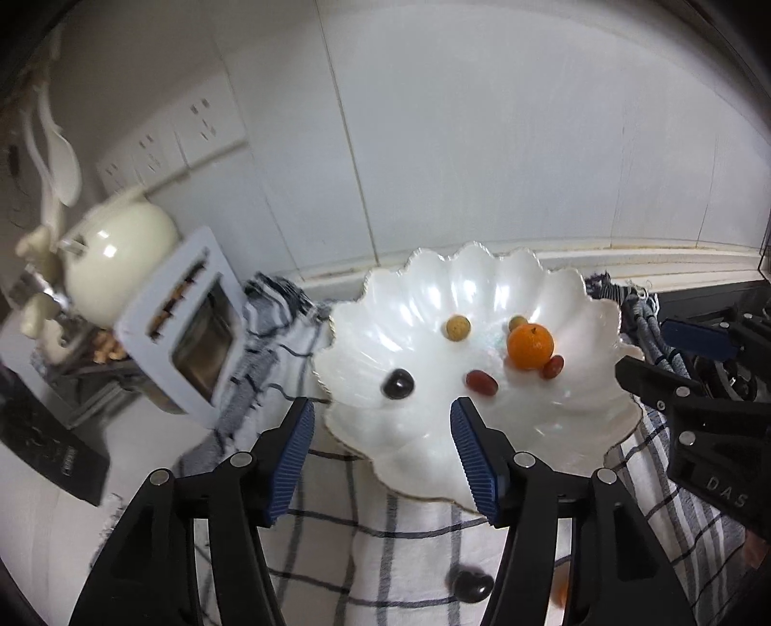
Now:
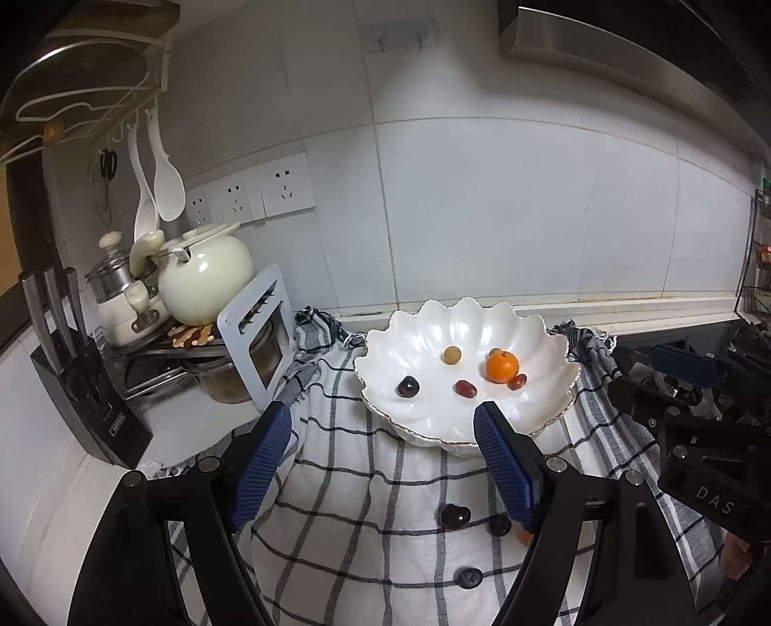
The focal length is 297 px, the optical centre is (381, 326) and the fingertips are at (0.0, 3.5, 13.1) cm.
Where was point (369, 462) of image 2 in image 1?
[351, 501]
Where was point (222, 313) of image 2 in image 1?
[124, 315]
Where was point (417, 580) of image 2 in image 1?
out of view
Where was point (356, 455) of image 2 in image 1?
[332, 490]
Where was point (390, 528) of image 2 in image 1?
[385, 598]
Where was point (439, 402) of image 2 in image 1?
[444, 404]
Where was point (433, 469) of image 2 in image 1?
[441, 514]
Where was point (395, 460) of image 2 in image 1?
[386, 500]
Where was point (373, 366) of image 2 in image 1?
[345, 358]
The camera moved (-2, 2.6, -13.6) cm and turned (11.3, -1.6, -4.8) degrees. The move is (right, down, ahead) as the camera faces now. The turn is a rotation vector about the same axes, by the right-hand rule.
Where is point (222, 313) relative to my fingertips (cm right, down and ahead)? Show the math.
Match in image 1: (124, 315)
Lens distortion: too large to triangulate
Estimated depth ~ 31.1 cm
Right of the camera ~ -18.6 cm
Down from the camera ~ -1.6 cm
From the fingertips = (right, down, depth) - fingertips = (-18.6, -1.6, 31.1) - (0.0, 3.5, 13.1) = (-18.6, -5.1, 18.0) cm
Would the fingertips close on that exact spot? no
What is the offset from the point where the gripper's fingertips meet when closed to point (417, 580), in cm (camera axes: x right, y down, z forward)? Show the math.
Match in image 1: out of view, so can't triangulate
Estimated depth ~ 19.1 cm
Right of the camera ~ 3.2 cm
Down from the camera ~ 22.7 cm
From the fingertips = (right, down, depth) - fingertips = (3.2, 22.7, 19.1) - (0.0, 3.5, 13.1) = (3.2, 19.2, 6.0) cm
Would the fingertips close on that exact spot? no
